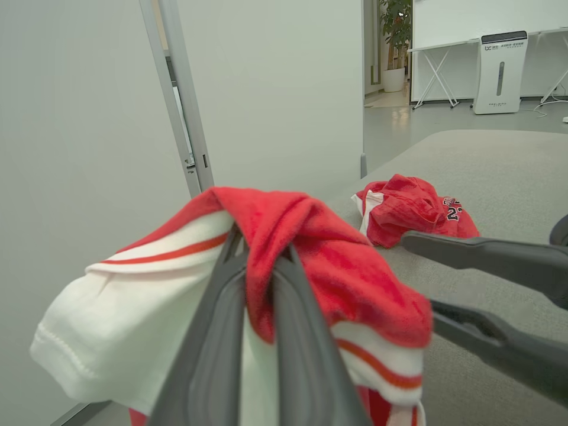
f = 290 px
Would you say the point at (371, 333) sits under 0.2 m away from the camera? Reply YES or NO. YES
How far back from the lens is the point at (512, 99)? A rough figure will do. 2.9 m, roughly.
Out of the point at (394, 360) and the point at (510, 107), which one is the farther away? The point at (510, 107), it's more distant.
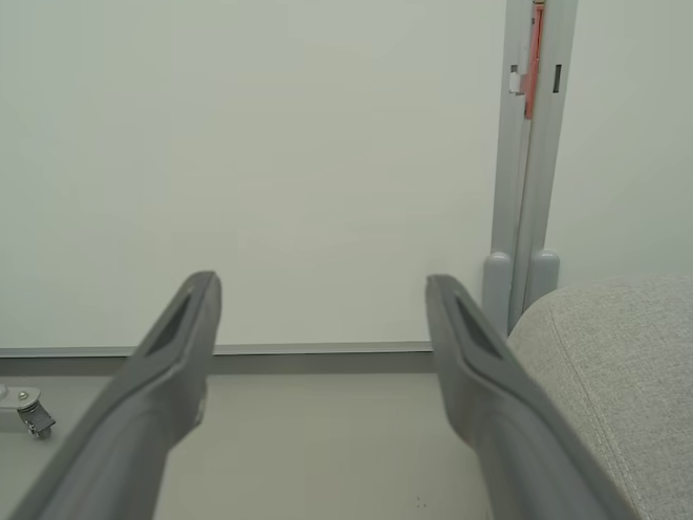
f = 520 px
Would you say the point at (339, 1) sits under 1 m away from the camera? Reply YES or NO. YES
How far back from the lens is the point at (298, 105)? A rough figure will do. 0.7 m, roughly.
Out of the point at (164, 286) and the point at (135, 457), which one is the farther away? The point at (164, 286), it's more distant.
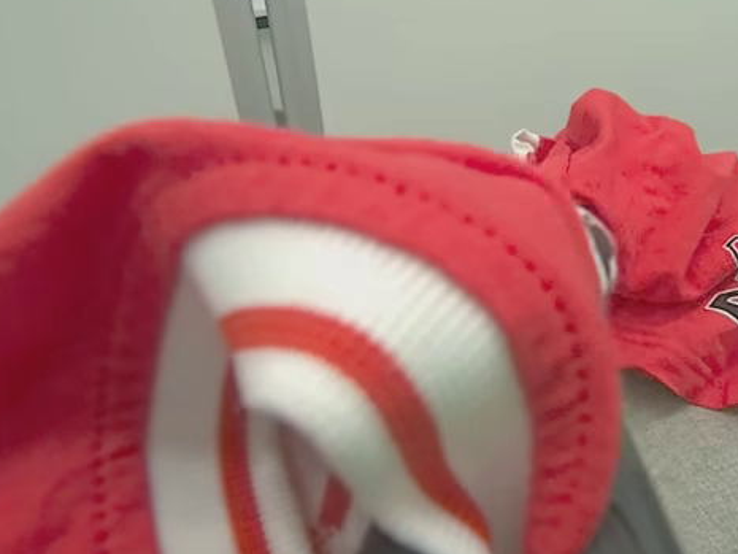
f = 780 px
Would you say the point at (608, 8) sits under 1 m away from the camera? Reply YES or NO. YES
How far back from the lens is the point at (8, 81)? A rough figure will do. 0.7 m, roughly.
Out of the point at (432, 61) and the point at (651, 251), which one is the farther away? The point at (432, 61), it's more distant.
